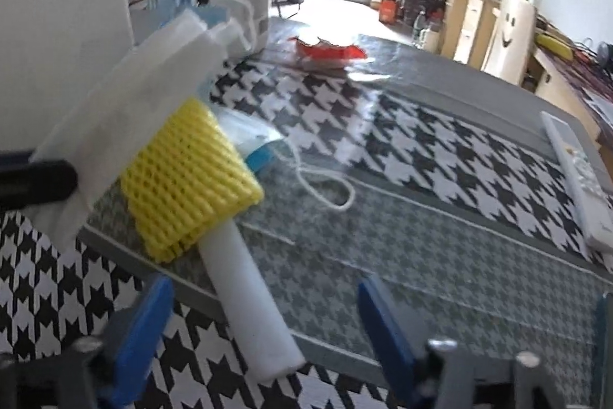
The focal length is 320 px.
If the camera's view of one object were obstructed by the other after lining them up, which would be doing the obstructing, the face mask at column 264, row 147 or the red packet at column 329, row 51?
The face mask

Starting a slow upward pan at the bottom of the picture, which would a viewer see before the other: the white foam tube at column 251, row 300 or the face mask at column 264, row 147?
The white foam tube

